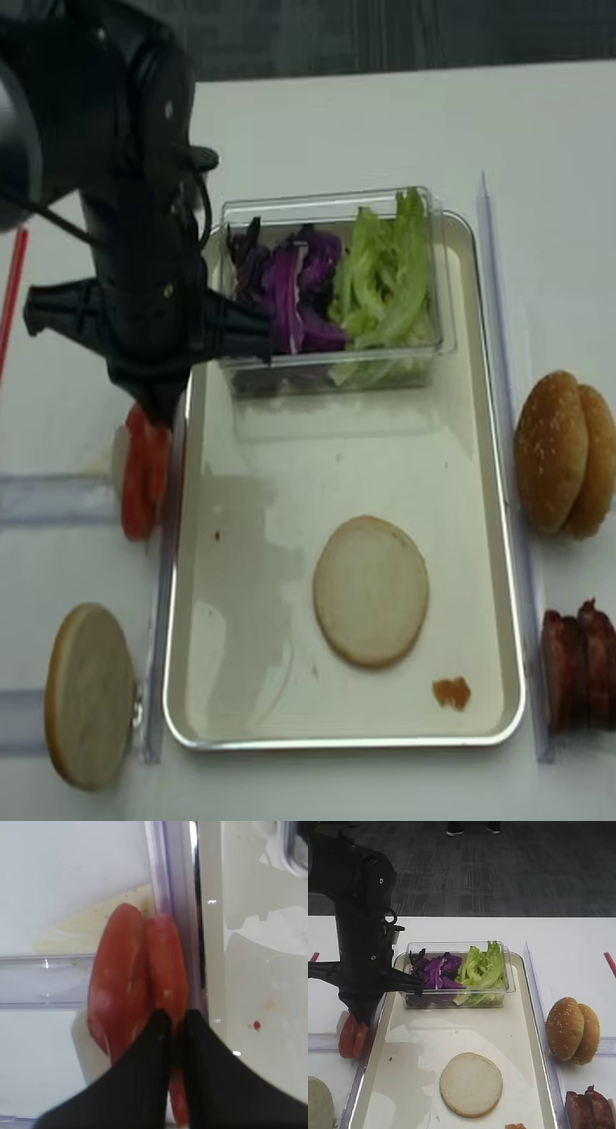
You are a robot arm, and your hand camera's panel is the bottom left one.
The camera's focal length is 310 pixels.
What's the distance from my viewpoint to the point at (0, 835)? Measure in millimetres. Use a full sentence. The depth of the point at (0, 835) is 149 mm.
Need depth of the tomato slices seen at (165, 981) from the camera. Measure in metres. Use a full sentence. From where the picture was taken, the tomato slices seen at (165, 981) is about 0.115 m away.
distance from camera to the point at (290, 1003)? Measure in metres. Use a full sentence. From the viewpoint of this photo, the point at (290, 1003) is 0.164 m away.
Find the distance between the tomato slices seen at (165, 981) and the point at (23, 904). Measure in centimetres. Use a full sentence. As the crow flies, the tomato slices seen at (165, 981) to the point at (23, 904) is 9.5 cm.
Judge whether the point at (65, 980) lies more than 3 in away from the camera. yes
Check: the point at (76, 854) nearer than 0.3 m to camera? yes
